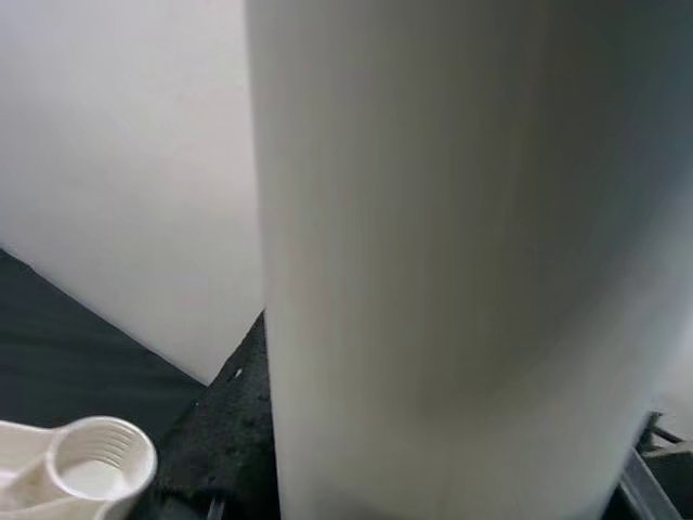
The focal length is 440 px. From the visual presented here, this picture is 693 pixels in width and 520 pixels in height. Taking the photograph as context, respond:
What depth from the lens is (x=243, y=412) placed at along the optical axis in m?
0.068

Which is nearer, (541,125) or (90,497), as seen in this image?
(541,125)

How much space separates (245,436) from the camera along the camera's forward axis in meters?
0.066

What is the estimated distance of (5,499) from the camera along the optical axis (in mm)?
222

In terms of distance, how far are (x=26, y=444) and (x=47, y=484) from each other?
2.6cm

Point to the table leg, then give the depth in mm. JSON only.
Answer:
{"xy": [467, 260], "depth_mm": 47}

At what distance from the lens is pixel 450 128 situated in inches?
1.67

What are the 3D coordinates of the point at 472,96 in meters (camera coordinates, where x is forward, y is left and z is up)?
(0.041, -0.011, 0.015)

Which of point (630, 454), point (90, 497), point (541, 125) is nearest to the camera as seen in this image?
point (541, 125)

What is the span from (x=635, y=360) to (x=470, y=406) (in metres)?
0.023

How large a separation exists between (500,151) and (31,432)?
303 millimetres

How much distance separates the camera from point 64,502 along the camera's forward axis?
0.761 ft

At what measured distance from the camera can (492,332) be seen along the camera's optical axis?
0.164 ft

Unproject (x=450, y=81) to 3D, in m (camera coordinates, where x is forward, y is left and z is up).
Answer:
(0.041, -0.009, 0.017)

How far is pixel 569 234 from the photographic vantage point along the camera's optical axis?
4.6 centimetres

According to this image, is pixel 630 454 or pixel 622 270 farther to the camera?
pixel 630 454

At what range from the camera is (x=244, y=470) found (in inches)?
2.47

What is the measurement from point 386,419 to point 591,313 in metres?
0.028
